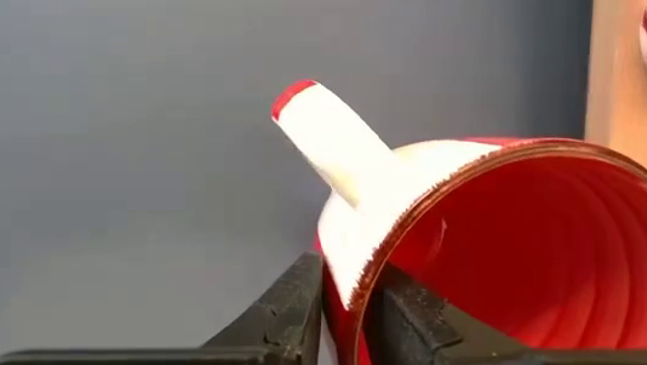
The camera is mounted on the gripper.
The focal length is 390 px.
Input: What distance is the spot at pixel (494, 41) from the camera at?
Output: That's 7.3 inches.
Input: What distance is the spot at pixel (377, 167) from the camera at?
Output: That's 3.4 inches.
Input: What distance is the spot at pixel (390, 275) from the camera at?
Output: That's 3.4 inches.
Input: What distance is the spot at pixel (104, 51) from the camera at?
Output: That's 6.6 inches.
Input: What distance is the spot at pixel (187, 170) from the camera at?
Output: That's 7.0 inches.
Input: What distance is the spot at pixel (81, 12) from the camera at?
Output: That's 6.5 inches.
